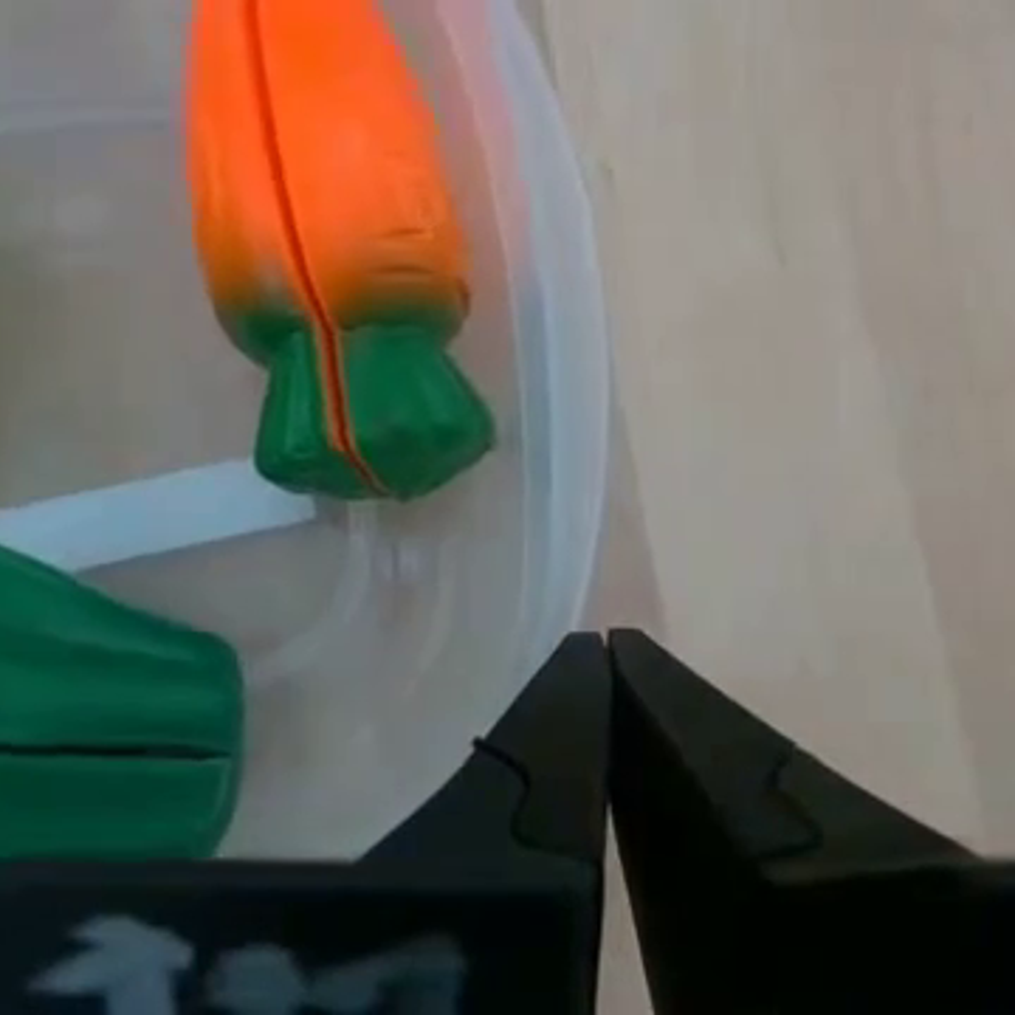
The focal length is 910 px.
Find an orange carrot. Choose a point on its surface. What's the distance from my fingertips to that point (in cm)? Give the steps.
Where the fingertips would meet: at (600, 667), depth ≈ 10.9 cm
Orange carrot: at (317, 170), depth ≈ 11.9 cm
Forward = object depth − fingertip depth = 11.9 − 10.9 = 1.0 cm
Right of the fingertips ≈ -3.6 cm
Down from the fingertips ≈ -6.3 cm
Distance = √(forward² + right² + down²) = √(1.0² + (-3.6)² + (-6.3)²) = 7.3 cm
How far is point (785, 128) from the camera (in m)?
0.17
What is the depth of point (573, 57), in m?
0.17
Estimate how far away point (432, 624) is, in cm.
15.0
